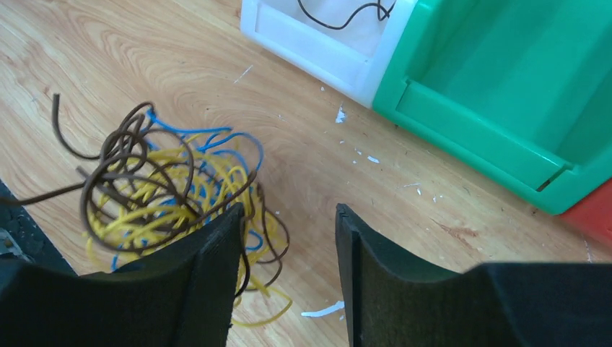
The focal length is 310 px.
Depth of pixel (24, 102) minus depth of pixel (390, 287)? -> Around 25 cm
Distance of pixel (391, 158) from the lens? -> Around 22 cm
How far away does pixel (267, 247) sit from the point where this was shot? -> Around 22 cm
